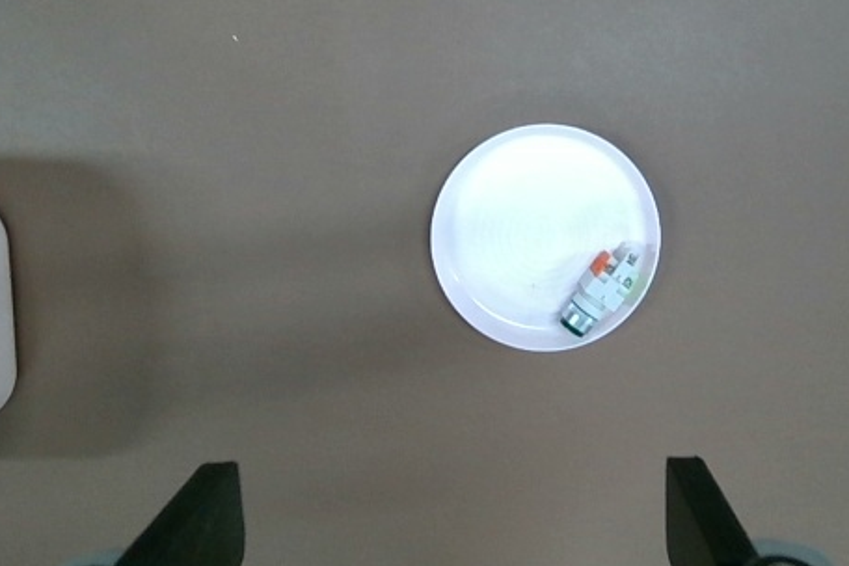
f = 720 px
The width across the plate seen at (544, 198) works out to 18.5 centimetres.
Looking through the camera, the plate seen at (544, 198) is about 59.0 centimetres away.
